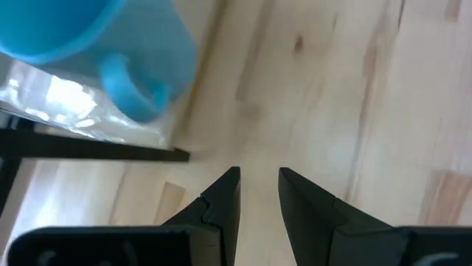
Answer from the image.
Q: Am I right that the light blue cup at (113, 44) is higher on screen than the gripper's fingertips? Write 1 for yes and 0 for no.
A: 1
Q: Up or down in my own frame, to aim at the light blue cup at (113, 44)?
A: up
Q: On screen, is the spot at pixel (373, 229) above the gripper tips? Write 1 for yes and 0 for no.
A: 0
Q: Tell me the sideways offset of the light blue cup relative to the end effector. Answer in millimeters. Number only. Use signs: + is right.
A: -70
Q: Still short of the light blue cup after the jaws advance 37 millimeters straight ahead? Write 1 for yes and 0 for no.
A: 0
